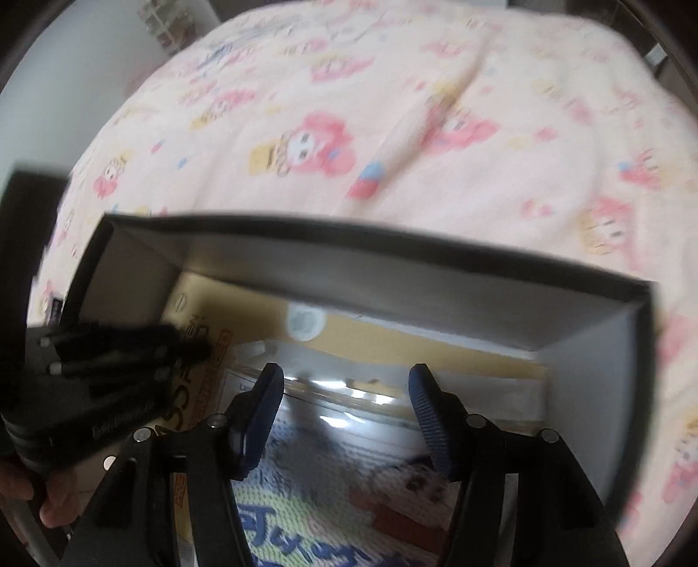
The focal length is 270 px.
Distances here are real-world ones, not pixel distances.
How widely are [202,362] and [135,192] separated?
0.975 feet

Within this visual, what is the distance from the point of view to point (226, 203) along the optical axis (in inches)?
8.51

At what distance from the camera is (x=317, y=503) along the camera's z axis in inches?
4.53

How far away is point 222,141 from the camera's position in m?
0.249

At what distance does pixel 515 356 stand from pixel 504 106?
0.251 metres

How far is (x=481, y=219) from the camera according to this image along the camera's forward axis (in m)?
0.161

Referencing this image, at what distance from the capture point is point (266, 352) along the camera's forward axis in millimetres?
152

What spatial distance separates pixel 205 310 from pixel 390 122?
8.63 inches

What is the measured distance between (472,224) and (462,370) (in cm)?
9.5

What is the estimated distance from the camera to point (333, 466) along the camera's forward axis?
0.394 ft

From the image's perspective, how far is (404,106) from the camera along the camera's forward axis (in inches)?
8.22

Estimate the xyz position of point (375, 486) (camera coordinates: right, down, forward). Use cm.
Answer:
(1.5, 9.4, 11.4)

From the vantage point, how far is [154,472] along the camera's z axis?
0.163 ft

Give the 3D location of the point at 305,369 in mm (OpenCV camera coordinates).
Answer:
(-22, 37, 144)

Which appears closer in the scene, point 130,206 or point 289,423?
point 289,423

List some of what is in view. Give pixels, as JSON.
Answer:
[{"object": "grey wall", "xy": [66, 66]}]

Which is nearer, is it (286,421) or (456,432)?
(456,432)

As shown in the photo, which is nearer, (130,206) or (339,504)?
(339,504)
